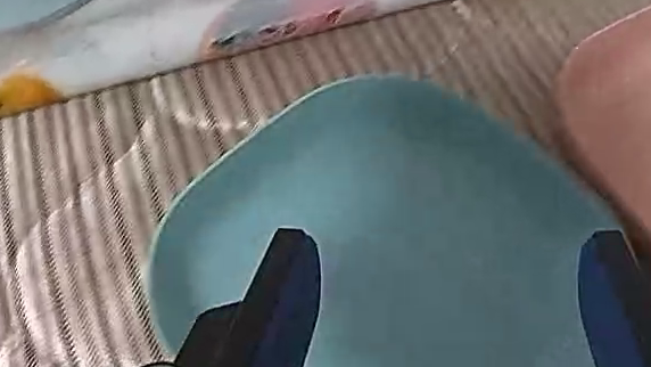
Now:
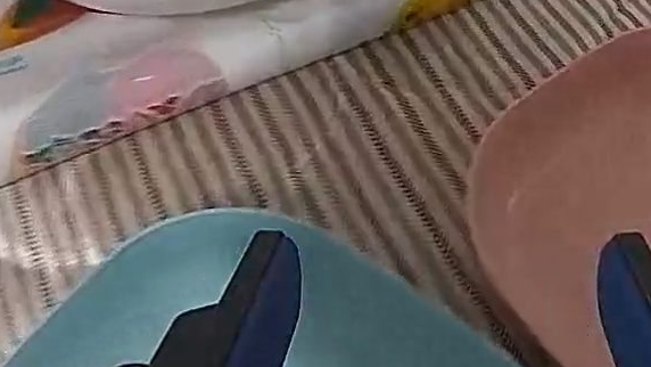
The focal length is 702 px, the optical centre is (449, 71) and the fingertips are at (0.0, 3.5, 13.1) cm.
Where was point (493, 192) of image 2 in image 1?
[571, 98]
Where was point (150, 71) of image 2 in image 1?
out of view
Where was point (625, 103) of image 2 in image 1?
out of view
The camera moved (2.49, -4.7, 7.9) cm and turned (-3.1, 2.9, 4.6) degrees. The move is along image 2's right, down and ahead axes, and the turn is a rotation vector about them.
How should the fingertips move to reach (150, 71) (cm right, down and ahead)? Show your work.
Same point in image 1: out of view, so can't triangulate
Depth: about 22.0 cm
Right of the camera: about -10.0 cm
Down from the camera: about 0.0 cm
Offset = (right, down, depth) - fingertips = (-10.0, 0.0, 22.0) - (0.0, 3.5, 13.1) = (-10.0, -3.5, 8.9) cm
Is that point where the fingertips would close? no
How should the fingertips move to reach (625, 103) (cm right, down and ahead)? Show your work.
Same point in image 1: out of view, so can't triangulate
Depth: about 25.4 cm
Right of the camera = (x - centre x) * depth / focal length = (625 - 449) * 25.4 / 702 = 6.4 cm
Down from the camera = (y - centre y) * depth / focal length = (103 - 71) * 25.4 / 702 = 1.2 cm
Offset = (right, down, depth) - fingertips = (6.4, 1.2, 25.4) - (0.0, 3.5, 13.1) = (6.4, -2.3, 12.3) cm
Is that point where the fingertips would close? no
